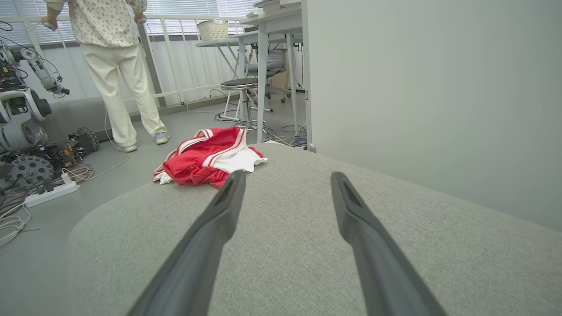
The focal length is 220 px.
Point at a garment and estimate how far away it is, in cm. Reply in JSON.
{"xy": [206, 156], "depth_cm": 43.3}
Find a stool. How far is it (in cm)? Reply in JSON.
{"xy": [239, 86], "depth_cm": 144.5}
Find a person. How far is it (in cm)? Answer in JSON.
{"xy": [116, 66], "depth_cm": 150.1}
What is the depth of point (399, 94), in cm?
55.3
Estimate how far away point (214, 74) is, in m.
3.17
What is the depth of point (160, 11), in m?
2.48
